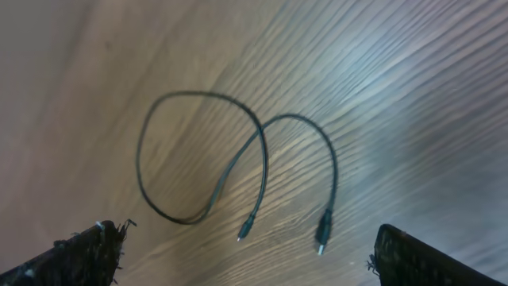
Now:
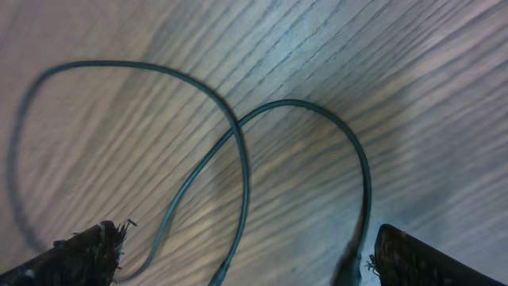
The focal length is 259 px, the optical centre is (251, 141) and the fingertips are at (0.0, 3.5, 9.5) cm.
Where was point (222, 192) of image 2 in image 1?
[251, 169]
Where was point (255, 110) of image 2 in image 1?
[271, 120]
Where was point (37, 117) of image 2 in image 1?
[154, 123]
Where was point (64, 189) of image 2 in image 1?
[165, 165]
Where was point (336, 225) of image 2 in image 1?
[319, 191]
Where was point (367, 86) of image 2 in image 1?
[332, 107]
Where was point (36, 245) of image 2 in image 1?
[147, 198]
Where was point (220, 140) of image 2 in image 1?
[250, 137]
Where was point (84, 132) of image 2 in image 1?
[178, 131]
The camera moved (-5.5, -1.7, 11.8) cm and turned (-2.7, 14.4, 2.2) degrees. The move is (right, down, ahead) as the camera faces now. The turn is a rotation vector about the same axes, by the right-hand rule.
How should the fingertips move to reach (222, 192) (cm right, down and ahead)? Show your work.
Same point in image 1: (251, 169)
Lens distortion: small
Corrected for the turn = (251, 169) rotated by (2.7, -14.4, -2.2) degrees = (186, 159)
Parallax in x = 186 - 222 = -36 px
Pixels from centre = 186 - 251 = -65 px
Depth = (focal length × move right - pixels from centre × move ahead) / parallax = (259 × (-5.5) - (-65) × 11.8) / (-36) = (-1424.5 - (-767)) / (-36) = -657.5 / (-36) = 18.3 cm
Right of the camera = (x - centre x) × depth / focal length = (222 - 251) × 18.3 / 259 = -2.0 cm
Down from the camera = (y - centre y) × depth / focal length = (192 - 141) × 18.3 / 259 = 3.6 cm
Offset = (right, down, depth) - fingertips = (-2.0, 3.6, 18.3) - (0.0, 3.5, 9.5) = (-2.0, 0.1, 8.8) cm
Between the fingers? no
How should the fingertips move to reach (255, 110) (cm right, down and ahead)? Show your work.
Same point in image 1: (271, 120)
Lens distortion: small
Corrected for the turn = (271, 120) rotated by (2.7, -14.4, -2.2) degrees = (204, 108)
Parallax in x = 204 - 255 = -51 px
Pixels from centre = 204 - 251 = -47 px
Depth = (focal length × move right - pixels from centre × move ahead) / parallax = (259 × (-5.5) - (-47) × 11.8) / (-51) = (-1424.5 - (-554.6)) / (-51) = -869.9 / (-51) = 17.1 cm
Right of the camera = (x - centre x) × depth / focal length = (255 - 251) × 17.1 / 259 = 0.3 cm
Down from the camera = (y - centre y) × depth / focal length = (110 - 141) × 17.1 / 259 = -2.0 cm
Offset = (right, down, depth) - fingertips = (0.3, -2.0, 17.1) - (0.0, 3.5, 9.5) = (0.3, -5.5, 7.6) cm
Between the fingers? no
